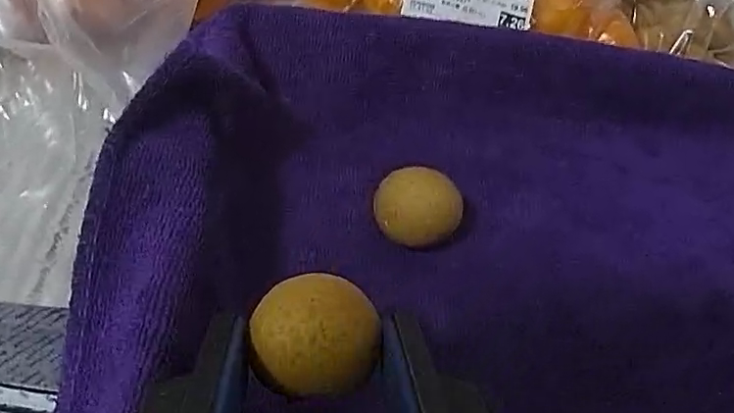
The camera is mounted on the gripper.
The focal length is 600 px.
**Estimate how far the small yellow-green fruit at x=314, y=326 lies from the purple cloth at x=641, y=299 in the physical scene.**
11.8 cm

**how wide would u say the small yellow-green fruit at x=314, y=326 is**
2.5 cm

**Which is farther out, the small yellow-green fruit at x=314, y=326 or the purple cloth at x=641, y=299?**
The purple cloth

